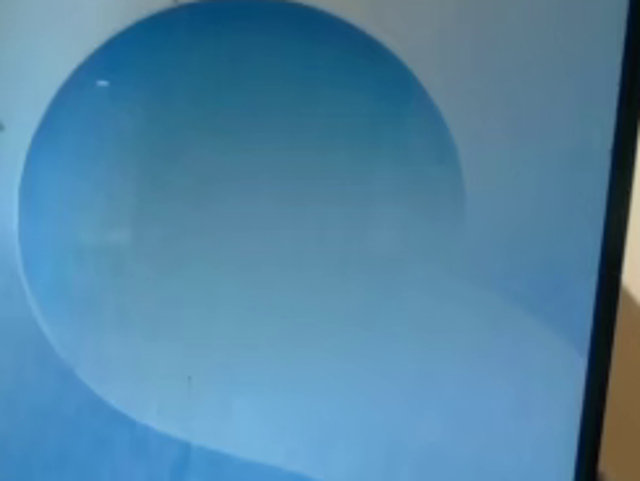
Prompt: Quick one: depth of point (x=105, y=388)?
(A) 78 millimetres (B) 133 millimetres
Response: A

Prompt: distance point (x=16, y=181) and point (x=448, y=43)
(A) 39 millimetres (B) 7 millimetres (C) 22 millimetres (D) 12 millimetres
Response: A

Prompt: Estimate the camera's range to point (x=322, y=218).
(A) 134 millimetres (B) 76 millimetres
Response: B

Prompt: I'm checking: point (x=317, y=74) further than 110 millimetres from the camera?
(A) No (B) Yes
Response: A

